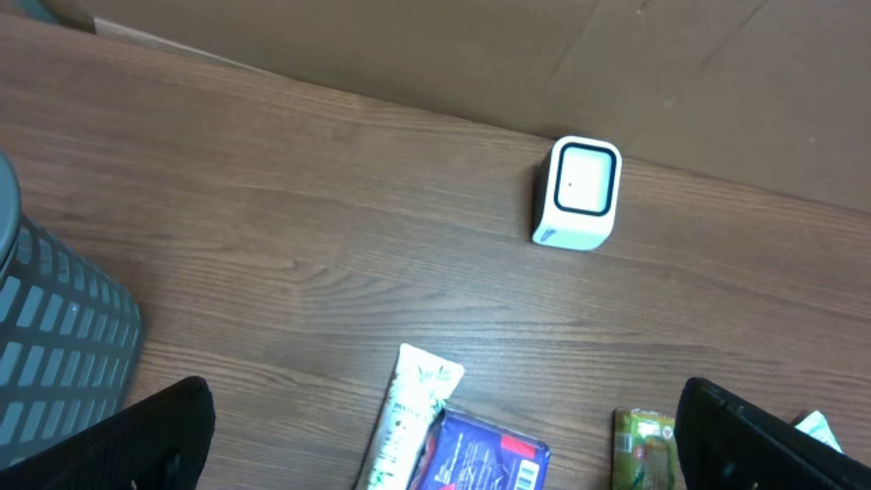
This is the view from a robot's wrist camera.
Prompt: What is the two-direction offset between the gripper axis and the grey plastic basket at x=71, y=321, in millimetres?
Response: left 278 mm / down 125 mm

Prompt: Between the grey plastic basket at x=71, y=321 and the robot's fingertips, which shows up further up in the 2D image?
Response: the grey plastic basket at x=71, y=321

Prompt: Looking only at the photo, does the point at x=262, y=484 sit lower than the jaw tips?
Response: yes

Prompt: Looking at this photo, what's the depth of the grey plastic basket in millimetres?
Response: 331 mm

